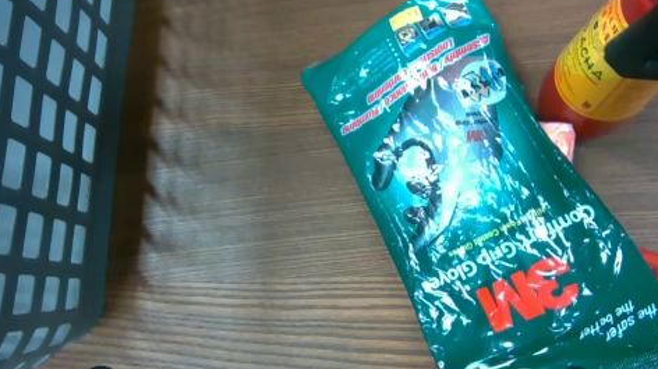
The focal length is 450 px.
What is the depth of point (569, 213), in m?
0.267
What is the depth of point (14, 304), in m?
0.250
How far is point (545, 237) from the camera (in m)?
0.272
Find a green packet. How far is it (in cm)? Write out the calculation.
Position in the image: (537, 293)
Endpoints: (406, 284), (578, 175)
Size in pixels = sqrt((578 - 406)^2 + (284 - 175)^2) = 204 px
Actual size: about 12.6 cm
Distance = focal length * actual size / size in pixels = 450 * 12.6 / 204 = 27.8 cm
